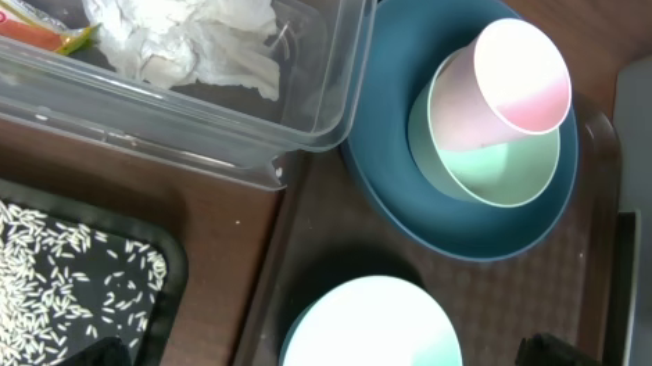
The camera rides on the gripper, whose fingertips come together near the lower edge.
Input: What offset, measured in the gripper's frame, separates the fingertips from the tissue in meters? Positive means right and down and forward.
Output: -0.085, -0.043, +0.210
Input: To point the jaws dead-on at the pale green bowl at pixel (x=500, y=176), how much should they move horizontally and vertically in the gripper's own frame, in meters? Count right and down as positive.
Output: +0.137, +0.064
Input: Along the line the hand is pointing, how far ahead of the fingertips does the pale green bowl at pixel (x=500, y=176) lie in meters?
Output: 0.249
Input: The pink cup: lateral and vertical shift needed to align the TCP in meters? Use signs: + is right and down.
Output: +0.123, -0.004
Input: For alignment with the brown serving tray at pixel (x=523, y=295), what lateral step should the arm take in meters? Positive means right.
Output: +0.167
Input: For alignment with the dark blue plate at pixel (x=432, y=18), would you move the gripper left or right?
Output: right
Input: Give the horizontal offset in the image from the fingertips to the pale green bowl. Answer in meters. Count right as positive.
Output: +0.137
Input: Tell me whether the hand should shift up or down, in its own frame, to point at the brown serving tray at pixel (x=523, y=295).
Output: down
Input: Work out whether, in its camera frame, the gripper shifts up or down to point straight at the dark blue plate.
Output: up
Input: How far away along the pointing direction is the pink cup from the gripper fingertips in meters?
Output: 0.239
